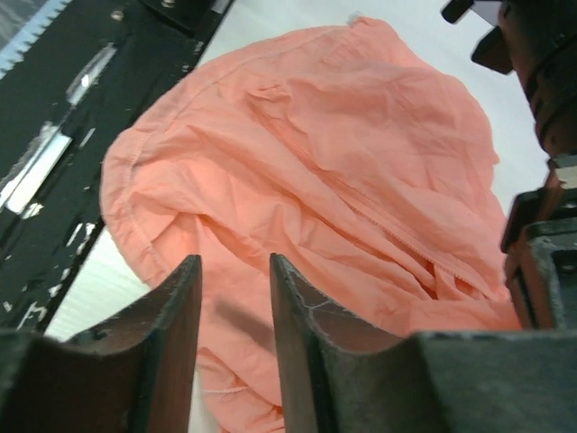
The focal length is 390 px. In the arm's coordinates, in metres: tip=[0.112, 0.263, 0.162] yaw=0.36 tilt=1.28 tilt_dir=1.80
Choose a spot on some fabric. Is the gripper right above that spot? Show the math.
Fabric: at (312, 155)
Spot straight below the gripper: (152, 311)
Gap right in the image ≈ 0.131 m
Gap up in the image ≈ 0.145 m
Image right, in the arm's axes = (cos(yaw), sin(yaw)) = (cos(0.36), sin(0.36)) = (0.936, 0.352)
Image up, in the arm's axes = (-sin(yaw), cos(yaw)) = (-0.352, 0.936)
Move = gap right × image right + gap up × image up = 0.131 × (0.936, 0.352) + 0.145 × (-0.352, 0.936) = (0.072, 0.182) m
Goal = tip + move = (0.112, 0.263) + (0.072, 0.182) = (0.184, 0.445) m
Distance to move = √(0.072² + 0.182²) = 0.196 m
Lined up (within 0.02 m)? 0.196 ≥ 0.02, so no
